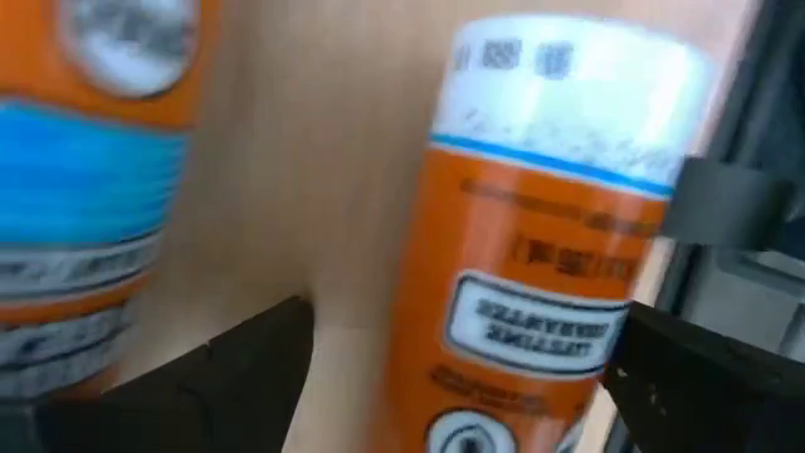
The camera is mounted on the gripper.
* **side offset from the jaws to the orange tube at (528,290):** right 10 millimeters
* **hand-cam up/down offset from the tool axis to the orange tube at (528,290):** up 23 millimeters
* **the orange tube at (528,290) camera depth:** 67 millimeters
